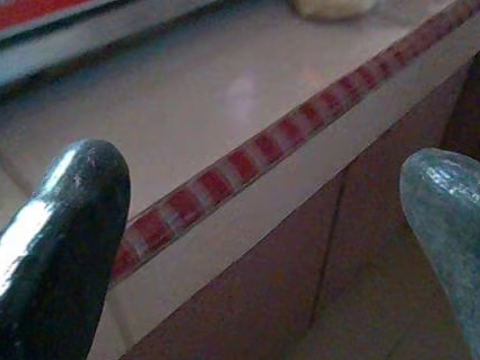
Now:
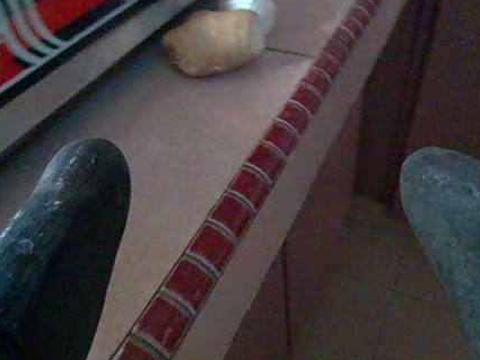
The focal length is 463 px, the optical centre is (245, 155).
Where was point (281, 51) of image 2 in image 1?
[385, 16]
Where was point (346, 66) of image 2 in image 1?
[439, 45]
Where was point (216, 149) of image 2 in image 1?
[309, 70]
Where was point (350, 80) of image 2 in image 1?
[439, 60]
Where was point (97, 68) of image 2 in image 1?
out of view
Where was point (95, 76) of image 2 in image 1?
out of view
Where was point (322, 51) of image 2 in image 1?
[420, 25]
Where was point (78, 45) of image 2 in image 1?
out of view
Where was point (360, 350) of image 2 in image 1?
[379, 340]
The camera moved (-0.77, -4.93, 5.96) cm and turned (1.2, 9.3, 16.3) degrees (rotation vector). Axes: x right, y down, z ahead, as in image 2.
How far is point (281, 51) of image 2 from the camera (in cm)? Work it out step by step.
Same point in image 1: (385, 16)
Lens distortion: small
With the camera's turn undone = (385, 16) rotated by (-1.2, -9.3, -16.3) degrees = (265, 8)
Shift in y = 8 - 51 = -43 px
Pixels from centre = 8 - 155 = -147 px
Depth = (focal length * move down - pixels from centre * move ahead) / shift = (463 * (-4.93) - (-147) * 5.96) / (-43) = (-2282.59 - (-876.12)) / (-43) = -1406.47 / (-43) = 32.7 cm
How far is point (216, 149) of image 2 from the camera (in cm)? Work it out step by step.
Same point in image 1: (309, 70)
Lens distortion: small
With the camera's turn undone = (309, 70) rotated by (-1.2, -9.3, -16.3) degrees = (210, 76)
Shift in y = 76 - 149 = -73 px
Pixels from centre = 76 - 155 = -79 px
Depth = (focal length * move down - pixels from centre * move ahead) / shift = (463 * (-4.93) - (-79) * 5.96) / (-73) = (-2282.59 - (-470.84)) / (-73) = -1811.75 / (-73) = 24.8 cm
